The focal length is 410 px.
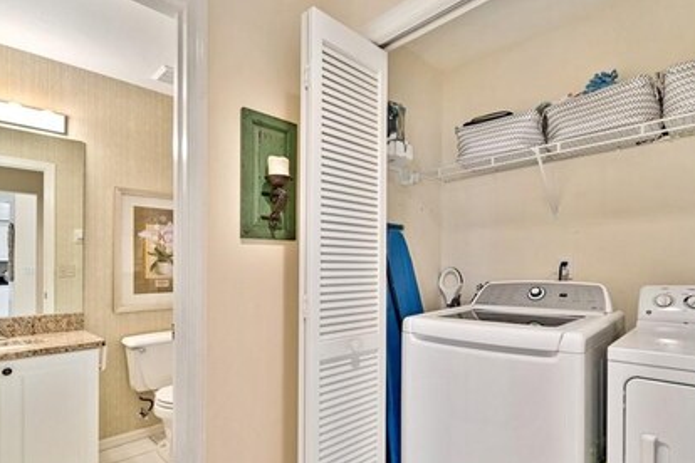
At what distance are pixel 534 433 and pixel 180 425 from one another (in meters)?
1.22

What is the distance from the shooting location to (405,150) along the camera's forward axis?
6.70ft

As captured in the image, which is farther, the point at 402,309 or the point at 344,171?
the point at 402,309

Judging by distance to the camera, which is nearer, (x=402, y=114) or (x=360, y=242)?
(x=360, y=242)

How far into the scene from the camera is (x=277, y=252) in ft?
5.72

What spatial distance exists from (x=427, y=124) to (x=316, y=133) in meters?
1.13

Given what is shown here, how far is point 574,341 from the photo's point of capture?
118 centimetres

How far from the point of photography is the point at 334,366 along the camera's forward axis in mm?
1528

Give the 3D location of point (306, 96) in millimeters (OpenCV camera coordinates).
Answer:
(-143, -481, 1558)

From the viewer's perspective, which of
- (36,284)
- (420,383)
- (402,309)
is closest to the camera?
(420,383)

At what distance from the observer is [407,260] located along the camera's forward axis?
2.07 m

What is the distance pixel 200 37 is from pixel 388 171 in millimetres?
1043

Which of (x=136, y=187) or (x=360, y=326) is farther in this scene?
(x=136, y=187)

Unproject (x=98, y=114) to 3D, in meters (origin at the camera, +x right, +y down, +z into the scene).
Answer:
(-1.63, -0.74, 2.89)

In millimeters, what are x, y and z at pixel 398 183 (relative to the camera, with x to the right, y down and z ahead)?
(286, -245, 2225)

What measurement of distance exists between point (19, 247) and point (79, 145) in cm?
73

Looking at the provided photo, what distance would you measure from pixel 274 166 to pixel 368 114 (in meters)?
0.45

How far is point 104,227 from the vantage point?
2.86 meters

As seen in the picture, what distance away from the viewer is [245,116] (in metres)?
1.69

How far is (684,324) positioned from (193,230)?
180cm

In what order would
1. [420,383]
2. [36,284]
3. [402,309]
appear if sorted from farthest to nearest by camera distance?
[36,284]
[402,309]
[420,383]

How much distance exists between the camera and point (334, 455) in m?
1.48

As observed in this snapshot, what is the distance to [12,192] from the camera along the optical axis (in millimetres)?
2590
